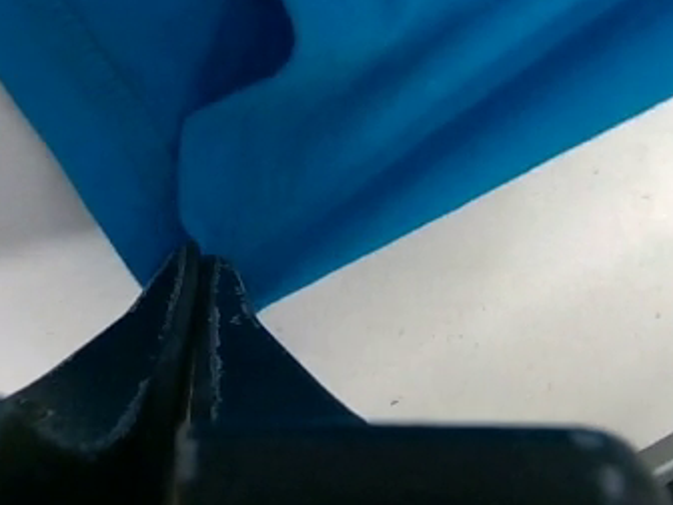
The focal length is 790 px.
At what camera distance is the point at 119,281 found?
0.17 meters

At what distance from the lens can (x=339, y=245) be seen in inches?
7.11

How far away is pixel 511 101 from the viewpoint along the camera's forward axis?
0.17m

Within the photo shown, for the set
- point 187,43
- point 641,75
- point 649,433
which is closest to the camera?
point 187,43

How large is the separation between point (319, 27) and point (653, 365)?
17.3 centimetres

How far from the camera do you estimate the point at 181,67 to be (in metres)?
0.14

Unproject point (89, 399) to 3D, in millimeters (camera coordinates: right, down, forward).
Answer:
(-25, 15, 79)

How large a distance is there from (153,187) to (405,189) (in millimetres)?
57

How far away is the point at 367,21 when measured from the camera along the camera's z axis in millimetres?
148

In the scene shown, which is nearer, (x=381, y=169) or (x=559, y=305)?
(x=381, y=169)

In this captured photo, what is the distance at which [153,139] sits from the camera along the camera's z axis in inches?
5.84

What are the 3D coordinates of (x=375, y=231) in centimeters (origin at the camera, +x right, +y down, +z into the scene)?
(0.9, -0.5, 18.3)

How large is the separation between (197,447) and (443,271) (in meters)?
0.17

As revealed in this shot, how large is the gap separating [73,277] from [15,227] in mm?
18

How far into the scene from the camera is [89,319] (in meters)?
0.17

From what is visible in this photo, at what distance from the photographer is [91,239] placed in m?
0.16

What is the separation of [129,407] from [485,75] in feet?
0.39

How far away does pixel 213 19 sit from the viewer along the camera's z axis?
139mm

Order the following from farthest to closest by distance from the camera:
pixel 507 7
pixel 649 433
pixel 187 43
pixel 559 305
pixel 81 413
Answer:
pixel 649 433 → pixel 559 305 → pixel 507 7 → pixel 187 43 → pixel 81 413

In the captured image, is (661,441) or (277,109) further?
(661,441)

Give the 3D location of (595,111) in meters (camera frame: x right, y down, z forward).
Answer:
(0.058, -0.032, 0.184)

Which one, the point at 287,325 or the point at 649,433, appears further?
the point at 649,433

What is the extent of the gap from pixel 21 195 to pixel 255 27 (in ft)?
0.18
